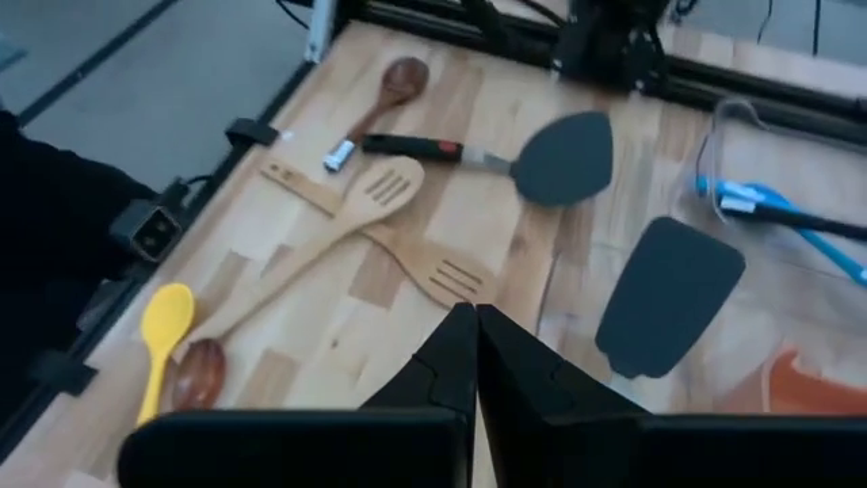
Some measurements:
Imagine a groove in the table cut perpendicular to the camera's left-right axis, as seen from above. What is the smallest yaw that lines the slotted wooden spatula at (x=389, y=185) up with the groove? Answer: about 37°
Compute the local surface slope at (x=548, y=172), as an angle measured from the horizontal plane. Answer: about 35°
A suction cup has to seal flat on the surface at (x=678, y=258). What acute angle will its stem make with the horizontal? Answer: about 52°
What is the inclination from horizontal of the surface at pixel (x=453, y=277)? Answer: about 1°
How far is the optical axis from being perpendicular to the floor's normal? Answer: about 59°
